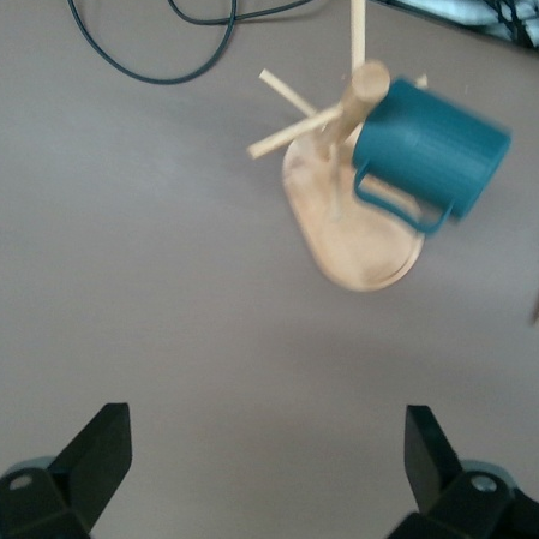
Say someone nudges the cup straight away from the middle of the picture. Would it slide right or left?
right
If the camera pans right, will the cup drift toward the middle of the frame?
yes
